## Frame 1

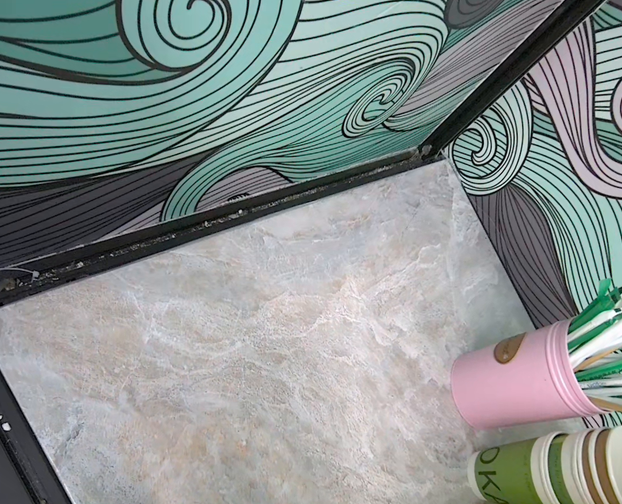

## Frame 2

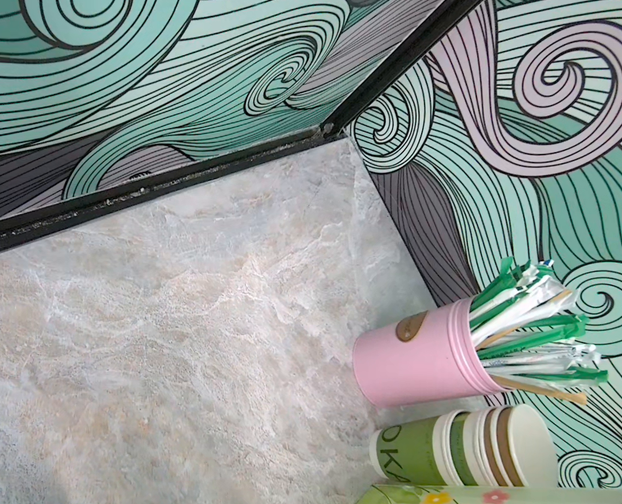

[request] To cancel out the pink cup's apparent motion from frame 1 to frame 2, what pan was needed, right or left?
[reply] Left.
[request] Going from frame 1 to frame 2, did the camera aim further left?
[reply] No.
